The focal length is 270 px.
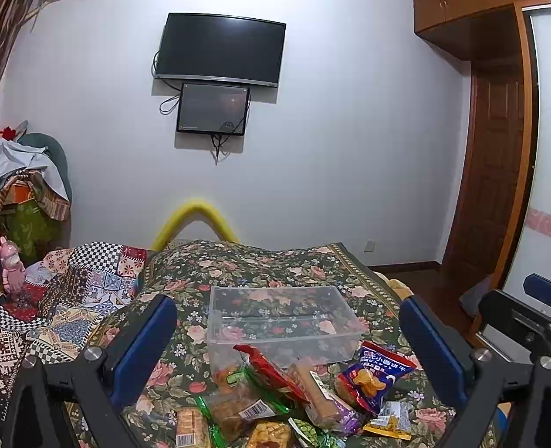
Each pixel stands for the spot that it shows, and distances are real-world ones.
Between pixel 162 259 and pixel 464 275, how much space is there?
7.465 ft

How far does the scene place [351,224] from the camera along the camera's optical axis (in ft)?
6.208

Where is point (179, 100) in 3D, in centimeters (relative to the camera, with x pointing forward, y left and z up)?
(132.2, 54.7, 68.7)

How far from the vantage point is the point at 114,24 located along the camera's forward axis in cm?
110.1

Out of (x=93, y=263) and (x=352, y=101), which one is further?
(x=352, y=101)

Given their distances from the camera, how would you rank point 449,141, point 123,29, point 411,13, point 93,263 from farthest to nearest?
point 449,141 > point 411,13 > point 123,29 > point 93,263

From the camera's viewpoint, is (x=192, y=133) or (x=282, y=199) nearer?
(x=192, y=133)

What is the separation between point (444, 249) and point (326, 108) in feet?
5.489

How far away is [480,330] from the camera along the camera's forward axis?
1112 millimetres

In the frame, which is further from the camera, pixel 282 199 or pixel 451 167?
pixel 451 167

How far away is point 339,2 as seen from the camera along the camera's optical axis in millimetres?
1344

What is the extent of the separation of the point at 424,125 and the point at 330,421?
2155mm

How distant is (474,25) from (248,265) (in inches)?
81.35

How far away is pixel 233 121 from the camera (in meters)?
1.416

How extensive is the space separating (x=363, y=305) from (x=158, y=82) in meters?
1.543

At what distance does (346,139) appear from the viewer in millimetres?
1680

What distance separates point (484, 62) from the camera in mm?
1455

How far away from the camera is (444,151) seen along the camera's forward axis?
74.80 inches

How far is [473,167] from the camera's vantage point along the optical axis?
1.779 meters

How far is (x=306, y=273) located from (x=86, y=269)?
82.5 centimetres

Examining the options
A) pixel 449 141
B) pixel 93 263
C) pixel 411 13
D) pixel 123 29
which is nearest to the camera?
pixel 93 263

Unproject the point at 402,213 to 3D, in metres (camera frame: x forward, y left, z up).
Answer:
(1.978, -1.013, 0.084)

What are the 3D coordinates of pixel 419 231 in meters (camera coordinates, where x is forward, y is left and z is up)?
(2.087, -1.242, -0.069)
